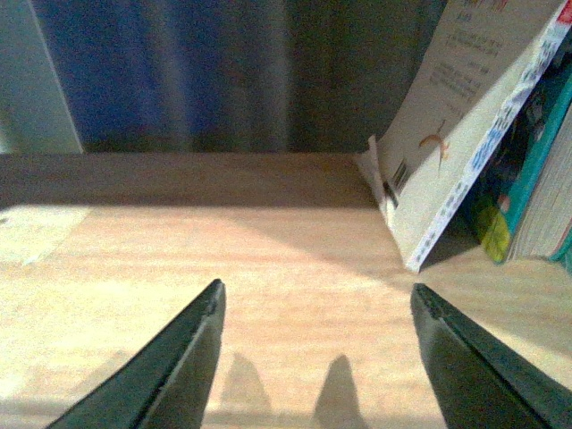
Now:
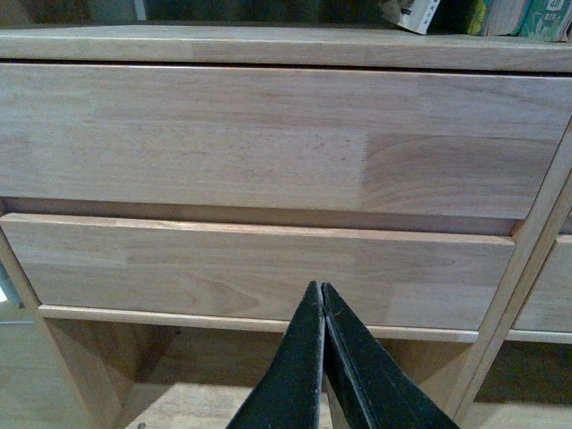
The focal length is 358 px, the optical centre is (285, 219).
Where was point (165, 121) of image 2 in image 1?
out of view
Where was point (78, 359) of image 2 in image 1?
out of view
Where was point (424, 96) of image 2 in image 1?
out of view
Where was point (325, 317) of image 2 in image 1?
on the gripper
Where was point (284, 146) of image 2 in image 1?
out of view
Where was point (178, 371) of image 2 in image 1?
out of view
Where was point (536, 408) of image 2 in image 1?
out of view
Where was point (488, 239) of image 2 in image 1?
out of view
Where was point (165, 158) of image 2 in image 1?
out of view
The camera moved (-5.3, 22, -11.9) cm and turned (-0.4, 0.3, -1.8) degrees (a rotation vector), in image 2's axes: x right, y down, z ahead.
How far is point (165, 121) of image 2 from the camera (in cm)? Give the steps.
Same point in image 1: out of view, so can't triangulate
Estimated depth ≈ 31.8 cm
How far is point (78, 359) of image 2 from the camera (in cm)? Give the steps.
Same point in image 1: out of view, so can't triangulate
Estimated depth ≈ 54.6 cm
